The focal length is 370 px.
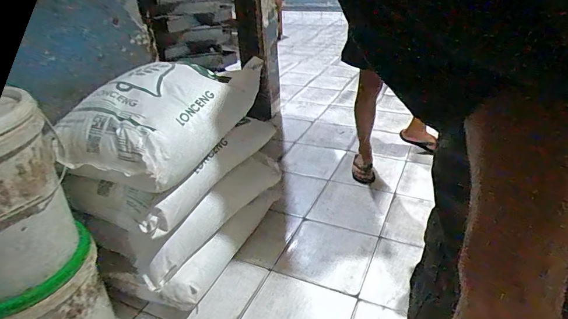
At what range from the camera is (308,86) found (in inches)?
114.48

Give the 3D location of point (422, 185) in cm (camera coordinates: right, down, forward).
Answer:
(61.9, 11.6, 167.3)

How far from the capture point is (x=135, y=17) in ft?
4.246

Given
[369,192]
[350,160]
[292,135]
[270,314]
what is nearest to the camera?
[270,314]

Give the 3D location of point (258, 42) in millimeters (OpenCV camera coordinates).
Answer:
(-141, -655, 2086)

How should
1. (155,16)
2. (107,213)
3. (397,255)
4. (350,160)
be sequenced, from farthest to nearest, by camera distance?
(350,160) → (155,16) → (397,255) → (107,213)

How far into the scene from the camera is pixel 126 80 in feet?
3.501

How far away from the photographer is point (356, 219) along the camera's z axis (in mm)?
1512

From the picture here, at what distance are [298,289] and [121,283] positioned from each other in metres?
0.528

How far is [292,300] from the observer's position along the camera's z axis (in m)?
1.162

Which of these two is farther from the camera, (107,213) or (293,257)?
(293,257)

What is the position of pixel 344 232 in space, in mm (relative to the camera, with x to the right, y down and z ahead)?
(234, 284, 1450)

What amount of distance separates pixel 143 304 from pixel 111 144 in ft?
1.725

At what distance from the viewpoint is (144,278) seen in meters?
1.041

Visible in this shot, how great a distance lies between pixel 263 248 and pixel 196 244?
294 millimetres

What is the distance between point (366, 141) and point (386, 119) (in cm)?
42.7

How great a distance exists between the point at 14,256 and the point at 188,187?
1.390ft

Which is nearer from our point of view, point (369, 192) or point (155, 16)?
point (155, 16)

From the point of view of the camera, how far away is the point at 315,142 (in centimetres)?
213.0

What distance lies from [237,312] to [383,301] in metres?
0.445

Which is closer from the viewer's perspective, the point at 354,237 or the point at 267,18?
the point at 354,237

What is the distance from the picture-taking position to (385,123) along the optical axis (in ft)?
6.946

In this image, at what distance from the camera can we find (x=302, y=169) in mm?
1838
